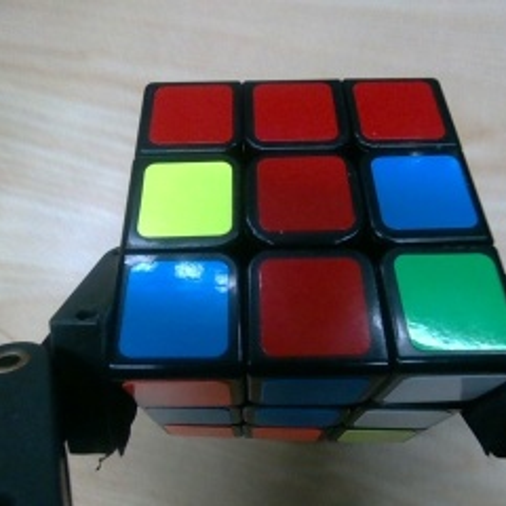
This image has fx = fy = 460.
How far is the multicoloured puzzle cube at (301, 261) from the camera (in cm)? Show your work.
True size ≈ 5.3 cm
Opposite edges: (123, 264), (499, 258)
Apparent size = √((499 - 123)² + (264 - 258)²) = 376 px
Depth = focal length × true size / apparent size = 460 × 5.3 / 376 = 6.5 cm
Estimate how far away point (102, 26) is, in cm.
23.1
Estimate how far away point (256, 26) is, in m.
0.226
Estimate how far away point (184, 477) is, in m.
0.127
